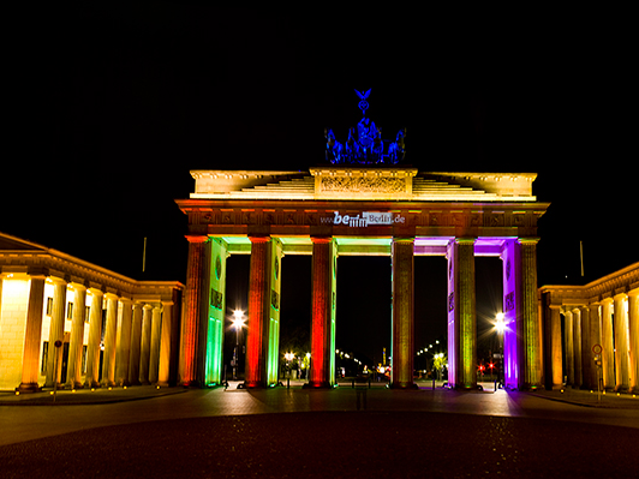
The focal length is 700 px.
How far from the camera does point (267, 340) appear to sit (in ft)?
171

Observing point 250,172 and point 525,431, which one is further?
point 250,172

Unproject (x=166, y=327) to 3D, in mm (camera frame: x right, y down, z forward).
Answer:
(-12210, 7007, 56484)

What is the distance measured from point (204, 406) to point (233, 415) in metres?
5.93

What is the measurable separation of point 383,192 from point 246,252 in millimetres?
14058

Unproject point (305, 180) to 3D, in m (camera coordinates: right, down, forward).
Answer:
(-1.04, -4.51, 53.58)

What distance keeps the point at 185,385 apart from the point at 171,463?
38.9 meters

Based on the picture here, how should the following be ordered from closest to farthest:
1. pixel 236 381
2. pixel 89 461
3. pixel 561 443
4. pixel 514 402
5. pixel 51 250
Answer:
1. pixel 89 461
2. pixel 561 443
3. pixel 514 402
4. pixel 51 250
5. pixel 236 381

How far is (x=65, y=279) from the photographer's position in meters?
44.1

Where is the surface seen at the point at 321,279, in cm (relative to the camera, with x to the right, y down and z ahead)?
(15, 298, 5265)

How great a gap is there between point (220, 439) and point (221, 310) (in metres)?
42.1

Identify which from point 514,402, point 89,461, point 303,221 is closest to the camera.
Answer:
point 89,461

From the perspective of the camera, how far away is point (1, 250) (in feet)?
136

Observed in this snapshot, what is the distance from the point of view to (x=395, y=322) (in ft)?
171

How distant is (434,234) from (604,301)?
14032mm

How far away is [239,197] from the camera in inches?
2108

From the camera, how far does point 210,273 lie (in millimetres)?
53786

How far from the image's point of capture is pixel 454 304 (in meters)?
51.9

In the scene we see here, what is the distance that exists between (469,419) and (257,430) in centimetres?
794

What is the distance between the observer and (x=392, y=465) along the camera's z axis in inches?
502

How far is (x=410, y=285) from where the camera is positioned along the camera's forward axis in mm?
52196

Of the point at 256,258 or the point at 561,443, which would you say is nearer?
the point at 561,443
